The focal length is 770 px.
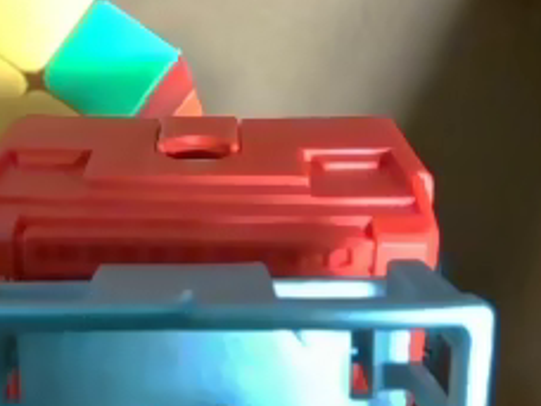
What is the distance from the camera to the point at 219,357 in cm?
6.7

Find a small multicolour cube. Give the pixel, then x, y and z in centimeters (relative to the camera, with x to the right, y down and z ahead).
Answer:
(51, 58), at (-5.0, -3.3, 17.0)

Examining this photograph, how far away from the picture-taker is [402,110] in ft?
0.73

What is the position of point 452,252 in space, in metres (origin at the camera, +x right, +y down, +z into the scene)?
(0.048, 0.013, 0.216)

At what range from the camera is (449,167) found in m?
0.22

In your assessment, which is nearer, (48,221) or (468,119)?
(48,221)

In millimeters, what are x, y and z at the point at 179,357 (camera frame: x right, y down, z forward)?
(-8, 13, 67)

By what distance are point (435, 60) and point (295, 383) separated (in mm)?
171

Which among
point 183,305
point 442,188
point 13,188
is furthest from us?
point 442,188

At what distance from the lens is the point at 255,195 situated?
80mm

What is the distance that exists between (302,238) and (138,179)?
0.02 metres

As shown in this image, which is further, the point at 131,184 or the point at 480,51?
the point at 480,51

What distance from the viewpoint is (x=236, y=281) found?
0.06m

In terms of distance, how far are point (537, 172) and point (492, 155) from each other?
0.01 meters

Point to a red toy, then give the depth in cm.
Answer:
(198, 198), 7.9 cm

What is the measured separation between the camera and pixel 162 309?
5.8 centimetres

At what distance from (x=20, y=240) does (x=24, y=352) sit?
0.01 meters

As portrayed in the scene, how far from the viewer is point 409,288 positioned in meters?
0.06

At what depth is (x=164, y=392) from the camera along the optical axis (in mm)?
67
